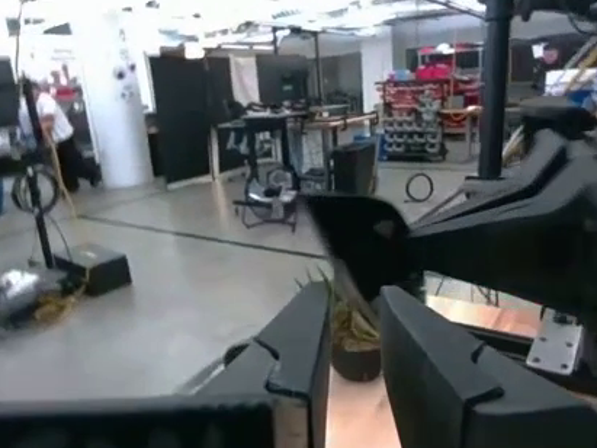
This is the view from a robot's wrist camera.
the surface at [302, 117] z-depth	4.7 m
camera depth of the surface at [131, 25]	5.2 m
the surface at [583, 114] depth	0.2 m
